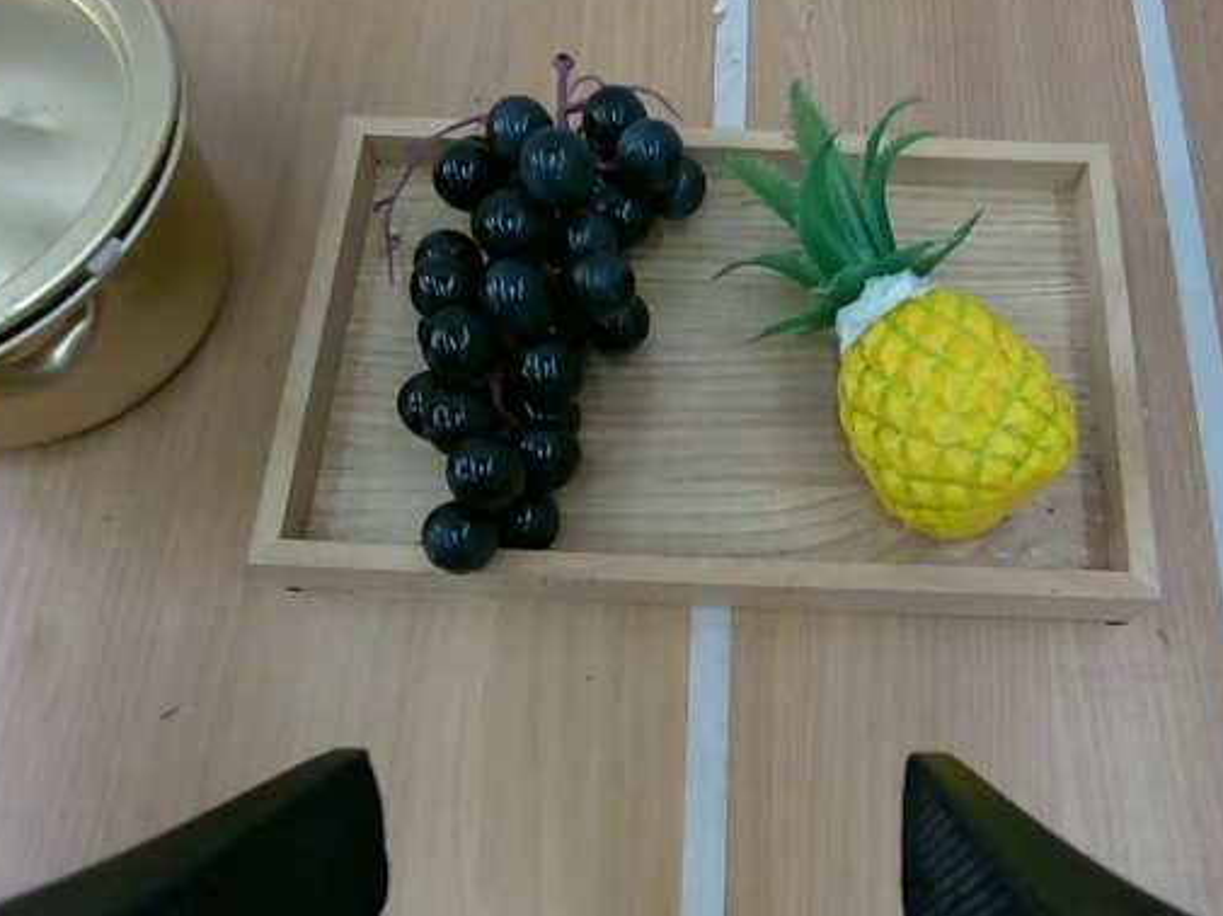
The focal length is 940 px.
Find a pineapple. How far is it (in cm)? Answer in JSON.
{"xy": [952, 413], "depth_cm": 24.2}
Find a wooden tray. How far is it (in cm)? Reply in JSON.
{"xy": [718, 490], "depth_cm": 29.4}
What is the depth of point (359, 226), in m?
0.315
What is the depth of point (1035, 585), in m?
0.269
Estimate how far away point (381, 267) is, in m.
0.316
